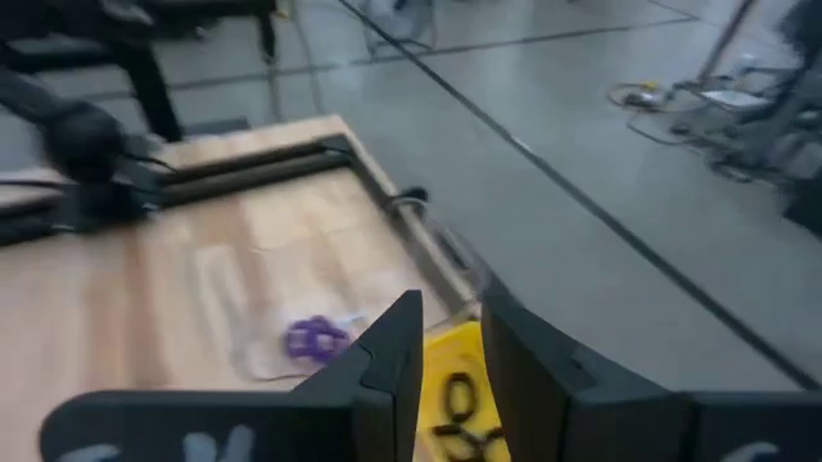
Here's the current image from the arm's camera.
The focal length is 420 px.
gripper lateral delta to the purple keychain near column 315, row 339: Left: 12 cm
the yellow basket near column 452, row 357 forward offset from the gripper tips along the gripper's pointing direction: 29 cm
the purple keychain near column 315, row 339 distance from viewpoint: 46 cm
